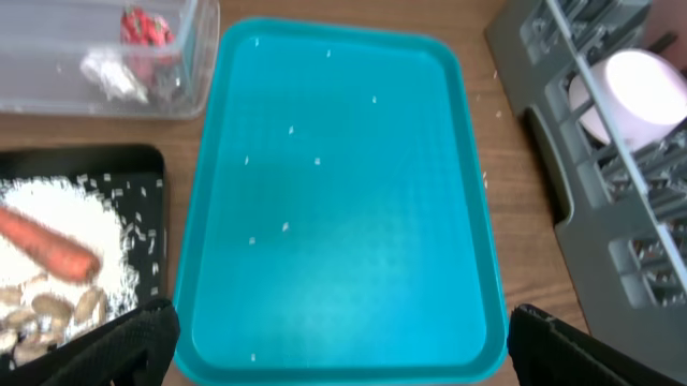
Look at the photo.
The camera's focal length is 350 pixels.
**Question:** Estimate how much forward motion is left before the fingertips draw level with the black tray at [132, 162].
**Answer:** 9.6 inches.

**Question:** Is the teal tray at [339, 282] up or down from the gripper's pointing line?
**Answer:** Down.

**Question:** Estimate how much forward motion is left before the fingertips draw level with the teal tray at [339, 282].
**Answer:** 7.5 inches.

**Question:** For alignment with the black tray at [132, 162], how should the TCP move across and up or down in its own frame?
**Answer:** 8.1 inches to the left / 1.9 inches down.

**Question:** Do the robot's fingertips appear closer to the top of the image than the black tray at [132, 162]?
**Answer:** No.

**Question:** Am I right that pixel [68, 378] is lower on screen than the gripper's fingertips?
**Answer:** Yes.

